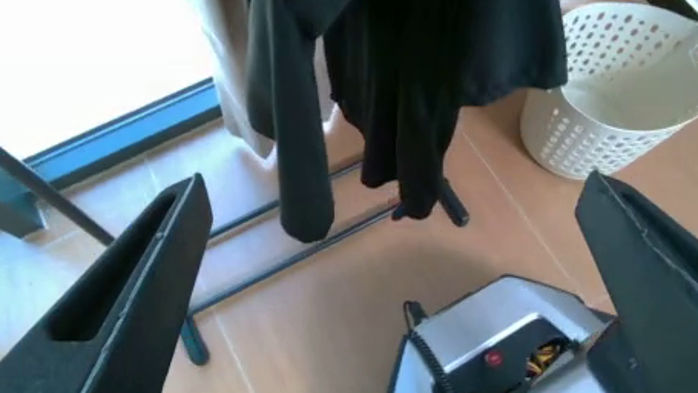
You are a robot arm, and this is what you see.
Compute the depth of pixel (580,20) in camera coordinates. Use feet. Just the number. 4.2
Compute the depth of pixel (255,229) in camera coordinates. Use feet. Just the number. 4.4
Compute the depth of pixel (368,261) in camera coordinates. Use feet. Just the number. 4.2
Compute the depth of pixel (533,326) in camera coordinates. Use feet. Just the number. 3.2
Compute the depth of pixel (503,260) in camera coordinates. Use feet. Just the number. 4.2
